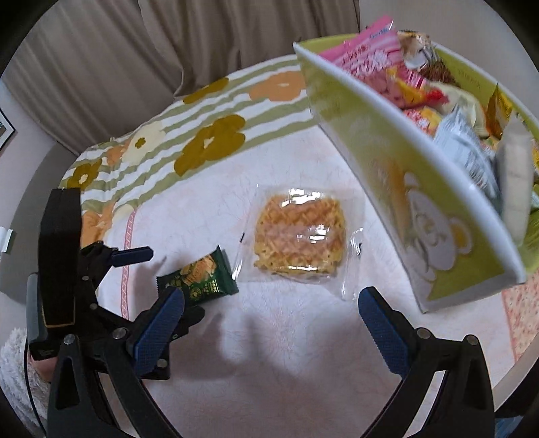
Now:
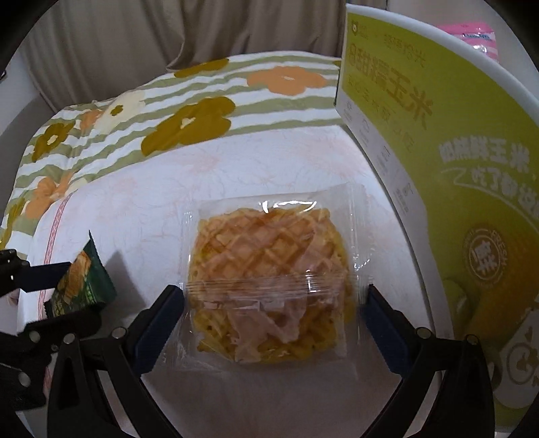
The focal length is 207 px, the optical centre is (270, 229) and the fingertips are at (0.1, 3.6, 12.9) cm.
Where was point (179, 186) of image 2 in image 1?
[222, 187]
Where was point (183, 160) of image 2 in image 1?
[219, 170]
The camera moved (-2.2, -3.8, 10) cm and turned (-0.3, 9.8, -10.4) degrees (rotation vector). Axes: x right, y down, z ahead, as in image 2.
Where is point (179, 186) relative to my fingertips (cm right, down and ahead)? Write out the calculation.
In image 1: (222, 187)
Lens distortion: too large to triangulate
Depth by eye ≈ 15.8 cm
Right of the camera ≈ -7.5 cm
Down from the camera ≈ -3.6 cm
From the fingertips = (right, down, depth) - fingertips = (-7.5, -3.6, 15.8) - (0.1, 3.6, 12.9) = (-7.6, -7.2, 2.9) cm
Between the fingers? no
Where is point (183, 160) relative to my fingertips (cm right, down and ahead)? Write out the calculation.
In image 1: (219, 170)
Lens distortion: too large to triangulate
Depth by eye ≈ 17.4 cm
Right of the camera ≈ -8.1 cm
Down from the camera ≈ -6.5 cm
From the fingertips = (right, down, depth) - fingertips = (-8.1, -6.5, 17.4) - (0.1, 3.6, 12.9) = (-8.2, -10.1, 4.5) cm
Between the fingers? no
